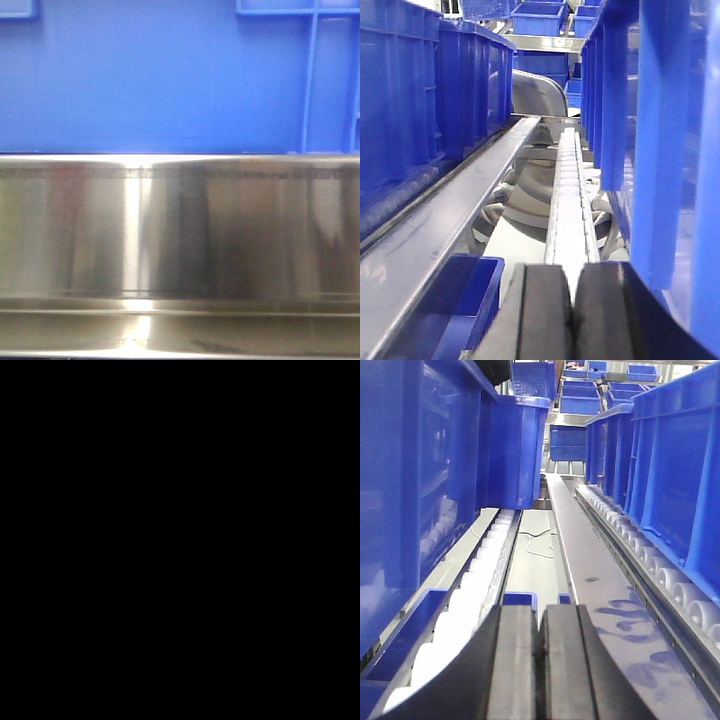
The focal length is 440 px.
Depth-wise, the spot at column 462, row 111 or the spot at column 643, row 204: which comes first?
spot at column 643, row 204
Tell me which of the spot at column 641, row 73 and the spot at column 716, row 277 is more distant from the lens.
spot at column 641, row 73
How far does the camera sit from the spot at column 386, row 328 in inches? Roughly is fine. Just the number.
8
How much distance separates the camera from the spot at column 514, row 354 in inches? Roughly is fine. Just the number.
3
Give me the depth of the spot at column 494, row 85. In inches, please. Roughly is fine. Just the number.
30
